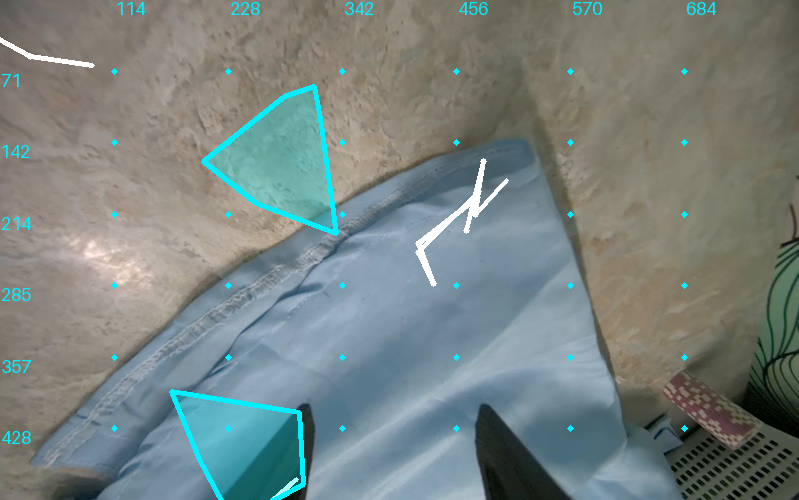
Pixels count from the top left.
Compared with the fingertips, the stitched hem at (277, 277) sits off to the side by 1.9 in to the left.
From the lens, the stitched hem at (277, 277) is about 4.7 in away.
